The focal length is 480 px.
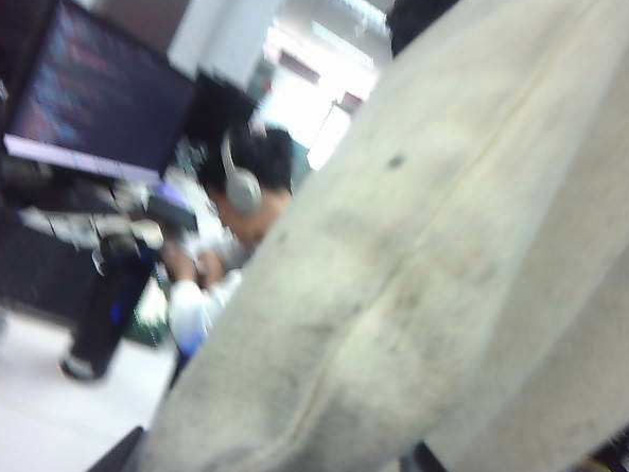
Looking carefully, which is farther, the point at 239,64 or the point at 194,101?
the point at 239,64

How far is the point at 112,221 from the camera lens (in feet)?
4.63

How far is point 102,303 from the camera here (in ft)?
2.34

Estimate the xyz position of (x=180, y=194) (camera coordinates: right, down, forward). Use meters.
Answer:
(-0.560, -0.173, 2.030)

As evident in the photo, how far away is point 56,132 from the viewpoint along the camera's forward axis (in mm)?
1189

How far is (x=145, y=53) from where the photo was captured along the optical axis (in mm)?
1353

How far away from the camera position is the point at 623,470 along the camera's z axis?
109.45 inches

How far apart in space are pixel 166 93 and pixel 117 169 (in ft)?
0.92

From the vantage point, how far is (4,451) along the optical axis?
0.57 meters

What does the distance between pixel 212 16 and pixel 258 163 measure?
3.42 m

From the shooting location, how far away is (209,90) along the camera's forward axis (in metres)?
2.66

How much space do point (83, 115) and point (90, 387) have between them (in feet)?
2.55

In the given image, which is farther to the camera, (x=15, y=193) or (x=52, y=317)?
(x=15, y=193)

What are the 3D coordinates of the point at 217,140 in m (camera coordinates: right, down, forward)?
(-0.589, -0.583, 2.958)

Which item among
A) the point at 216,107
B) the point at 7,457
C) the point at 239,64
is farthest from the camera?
the point at 239,64

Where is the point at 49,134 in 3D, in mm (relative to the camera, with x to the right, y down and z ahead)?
(-636, -244, 1172)

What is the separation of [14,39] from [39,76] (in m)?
0.33

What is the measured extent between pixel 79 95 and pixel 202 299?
62.5cm

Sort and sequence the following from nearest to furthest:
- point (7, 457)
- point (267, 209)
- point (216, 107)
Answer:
point (7, 457), point (267, 209), point (216, 107)

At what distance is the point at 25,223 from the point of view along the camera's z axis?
3.641 feet

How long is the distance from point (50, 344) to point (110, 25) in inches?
31.91

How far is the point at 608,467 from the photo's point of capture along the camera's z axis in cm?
286.4

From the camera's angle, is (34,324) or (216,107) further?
(216,107)
